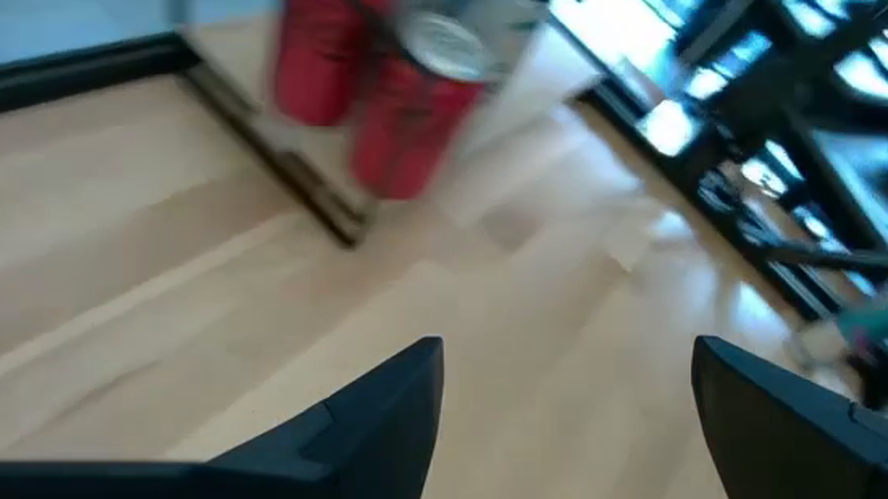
Q1. Tell me how far the end effector's fingertips are from the red Coca-Cola can near 325,42.
A: 29.4 centimetres
B: 48.3 centimetres
A1. A

